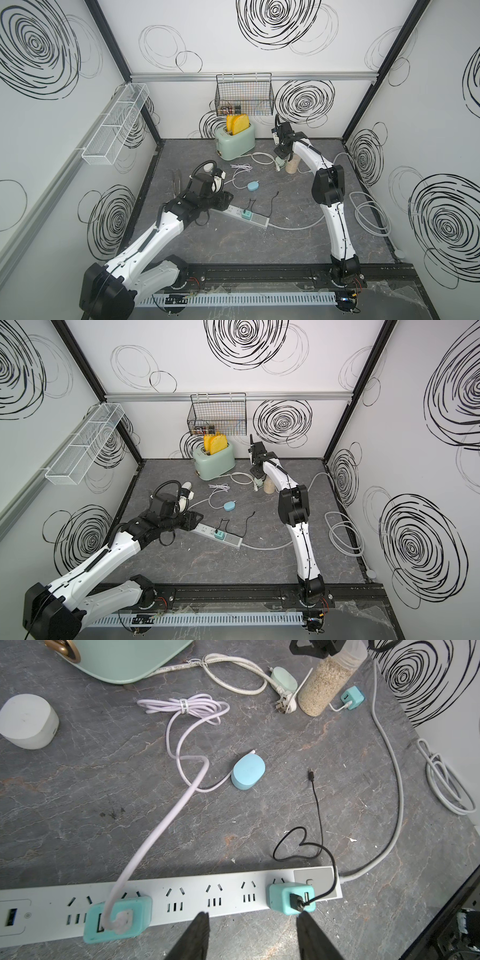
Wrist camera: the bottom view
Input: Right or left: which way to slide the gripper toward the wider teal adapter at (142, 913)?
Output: left
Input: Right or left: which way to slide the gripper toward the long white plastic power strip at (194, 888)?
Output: left
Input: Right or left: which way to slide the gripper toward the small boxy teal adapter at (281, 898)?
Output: right
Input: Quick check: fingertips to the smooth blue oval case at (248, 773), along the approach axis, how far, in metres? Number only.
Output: 0.221
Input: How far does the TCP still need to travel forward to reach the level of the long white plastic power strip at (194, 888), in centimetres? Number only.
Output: 9.1
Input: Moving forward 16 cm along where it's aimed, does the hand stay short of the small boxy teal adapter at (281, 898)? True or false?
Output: false
